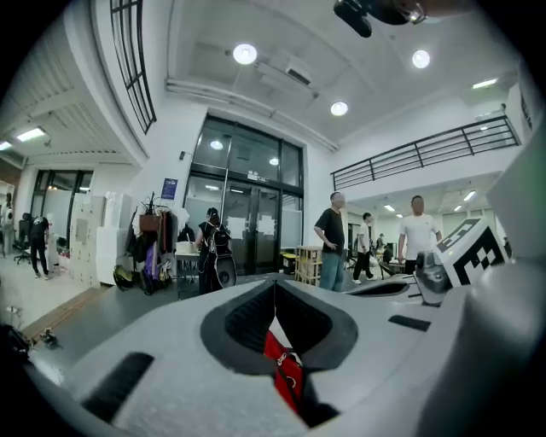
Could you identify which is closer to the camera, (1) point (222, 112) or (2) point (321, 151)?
(1) point (222, 112)

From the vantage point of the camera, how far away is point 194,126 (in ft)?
8.363

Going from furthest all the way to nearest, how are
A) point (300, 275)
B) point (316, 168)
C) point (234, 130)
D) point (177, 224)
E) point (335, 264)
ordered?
point (316, 168), point (234, 130), point (300, 275), point (177, 224), point (335, 264)

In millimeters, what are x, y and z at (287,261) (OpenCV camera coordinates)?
(430, 1232, 3444)

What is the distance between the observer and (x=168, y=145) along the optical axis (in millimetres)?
2226

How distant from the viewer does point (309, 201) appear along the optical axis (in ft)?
13.091

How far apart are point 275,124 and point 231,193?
2753mm

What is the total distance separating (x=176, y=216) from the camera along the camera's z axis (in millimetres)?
2105

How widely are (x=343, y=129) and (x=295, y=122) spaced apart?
1.893m

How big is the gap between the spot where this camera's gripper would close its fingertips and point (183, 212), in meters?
2.720

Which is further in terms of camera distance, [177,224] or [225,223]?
[225,223]

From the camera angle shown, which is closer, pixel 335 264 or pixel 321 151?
pixel 335 264

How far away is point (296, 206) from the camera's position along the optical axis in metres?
4.239

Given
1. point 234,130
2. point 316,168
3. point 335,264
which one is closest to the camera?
point 335,264

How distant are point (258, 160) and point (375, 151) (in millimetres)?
3778

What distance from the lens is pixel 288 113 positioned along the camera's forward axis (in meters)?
3.565

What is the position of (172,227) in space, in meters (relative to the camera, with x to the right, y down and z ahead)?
(-1.855, 0.191, 2.047)

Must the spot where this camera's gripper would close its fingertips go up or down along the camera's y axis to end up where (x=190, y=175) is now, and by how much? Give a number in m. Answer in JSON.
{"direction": "up", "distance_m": 1.075}

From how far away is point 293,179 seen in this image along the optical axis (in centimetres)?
432.0

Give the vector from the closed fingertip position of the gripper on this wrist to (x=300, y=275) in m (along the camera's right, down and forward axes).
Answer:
(0.611, 1.217, 2.528)

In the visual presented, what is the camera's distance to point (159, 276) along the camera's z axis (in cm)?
164.6

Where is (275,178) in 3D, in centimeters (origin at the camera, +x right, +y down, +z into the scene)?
(8.6, -121.0, 394.5)

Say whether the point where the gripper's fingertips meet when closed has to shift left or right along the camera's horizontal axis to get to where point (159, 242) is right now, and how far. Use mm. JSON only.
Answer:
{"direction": "left", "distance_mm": 1928}

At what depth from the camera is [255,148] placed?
3.714 m

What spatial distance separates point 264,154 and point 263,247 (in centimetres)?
285.6

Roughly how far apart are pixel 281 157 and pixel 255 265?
349.1 cm

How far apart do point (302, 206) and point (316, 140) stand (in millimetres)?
2622
